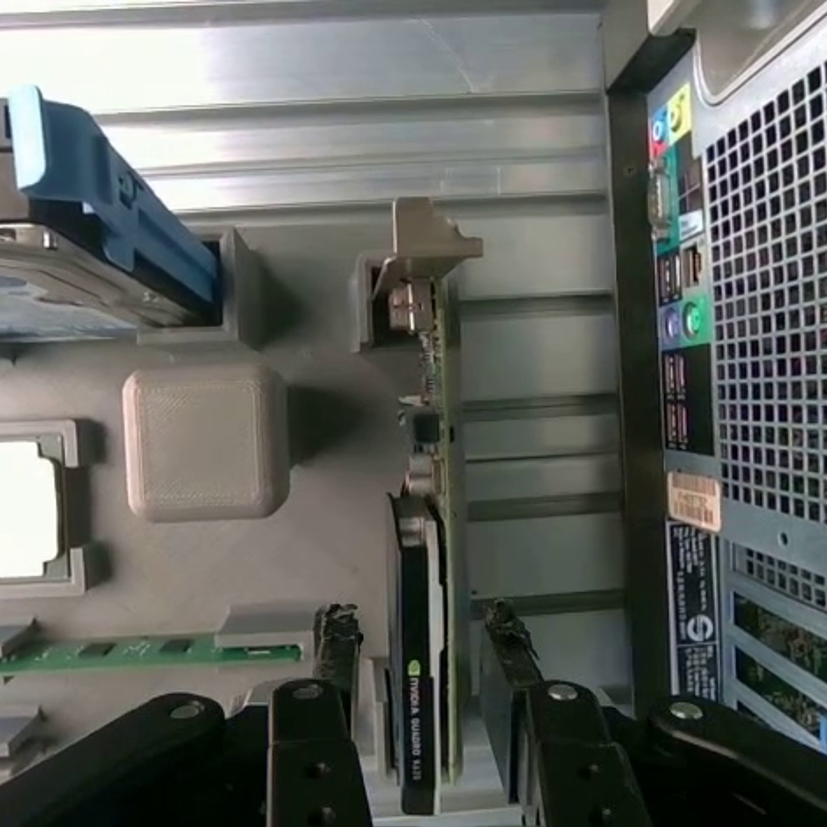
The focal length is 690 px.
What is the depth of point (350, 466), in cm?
27.0
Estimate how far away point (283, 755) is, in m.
0.086
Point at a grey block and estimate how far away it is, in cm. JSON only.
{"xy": [206, 439], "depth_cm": 12.7}
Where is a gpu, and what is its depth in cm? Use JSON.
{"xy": [422, 580], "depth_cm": 19.4}
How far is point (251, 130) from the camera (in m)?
0.270
